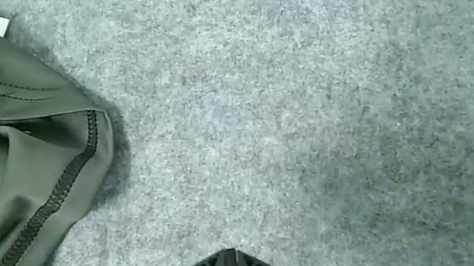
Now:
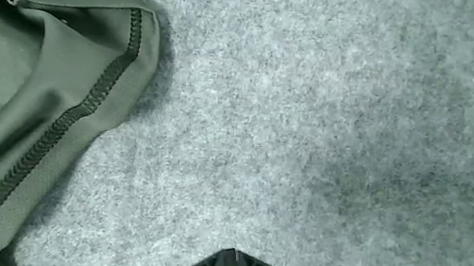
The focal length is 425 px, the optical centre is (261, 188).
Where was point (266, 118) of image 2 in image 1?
[219, 187]
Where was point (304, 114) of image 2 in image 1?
[252, 178]
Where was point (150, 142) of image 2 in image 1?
[118, 225]
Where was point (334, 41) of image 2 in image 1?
[269, 109]
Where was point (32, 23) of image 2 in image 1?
[0, 137]
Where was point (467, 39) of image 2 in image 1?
[386, 88]
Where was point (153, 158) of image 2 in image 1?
[123, 239]
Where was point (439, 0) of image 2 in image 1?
[355, 59]
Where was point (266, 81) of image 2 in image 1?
[214, 154]
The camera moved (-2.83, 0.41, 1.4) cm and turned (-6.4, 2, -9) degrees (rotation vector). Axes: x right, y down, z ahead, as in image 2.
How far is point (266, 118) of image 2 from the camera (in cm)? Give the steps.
In image 1: (219, 187)
Lens distortion: small
With the camera's turn undone = (219, 187) rotated by (6.4, -2, 9) degrees = (208, 132)
Shift in x = 208 - 266 = -58 px
Pixels from centre = 208 - 261 = -53 px
Depth = (focal length × move right - pixels from centre × move ahead) / shift = (425 × (-2.83) - (-53) × 1.4) / (-58) = (-1202.75 - (-74.2)) / (-58) = -1128.55 / (-58) = 19.5 cm
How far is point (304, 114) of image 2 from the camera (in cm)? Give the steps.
In image 1: (252, 178)
Lens distortion: small
With the camera's turn undone = (252, 178) rotated by (6.4, -2, 9) degrees = (242, 128)
Shift in x = 242 - 304 = -62 px
Pixels from centre = 242 - 261 = -19 px
Depth = (focal length × move right - pixels from centre × move ahead) / shift = (425 × (-2.83) - (-19) × 1.4) / (-62) = (-1202.75 - (-26.6)) / (-62) = -1176.15 / (-62) = 19.0 cm
